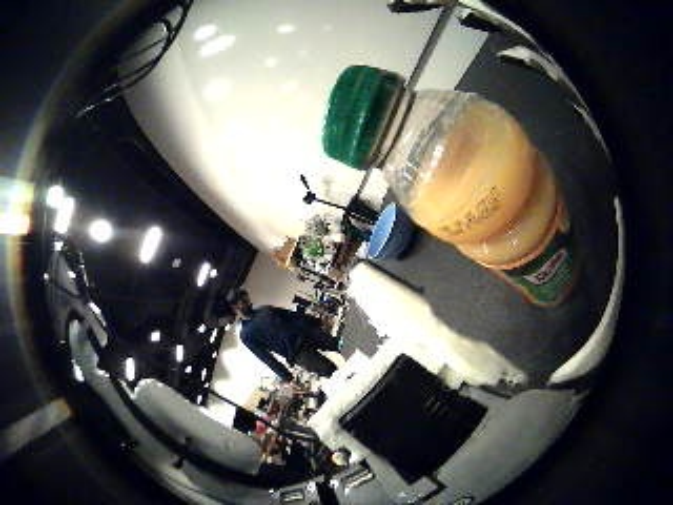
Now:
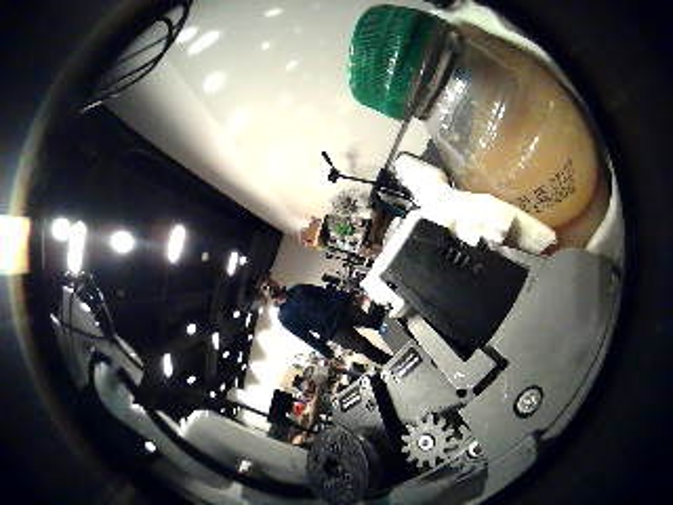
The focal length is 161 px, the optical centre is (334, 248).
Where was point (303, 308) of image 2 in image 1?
[267, 325]
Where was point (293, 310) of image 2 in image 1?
[256, 327]
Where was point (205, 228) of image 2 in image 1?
[180, 233]
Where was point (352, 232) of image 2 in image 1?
[322, 253]
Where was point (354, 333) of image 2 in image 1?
[319, 355]
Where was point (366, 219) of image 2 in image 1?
[337, 242]
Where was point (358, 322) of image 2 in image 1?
[324, 345]
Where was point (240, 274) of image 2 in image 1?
[209, 287]
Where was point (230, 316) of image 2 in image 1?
[195, 330]
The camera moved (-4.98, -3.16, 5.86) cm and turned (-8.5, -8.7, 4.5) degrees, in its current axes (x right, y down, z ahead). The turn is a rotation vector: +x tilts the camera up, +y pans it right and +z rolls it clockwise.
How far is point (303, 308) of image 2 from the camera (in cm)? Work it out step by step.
Same point in image 1: (267, 325)
Lens distortion: too large to triangulate
Depth by eye ≈ 142.8 cm
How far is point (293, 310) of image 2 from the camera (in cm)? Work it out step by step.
Same point in image 1: (256, 327)
Lens distortion: too large to triangulate
Depth by eye ≈ 141.3 cm
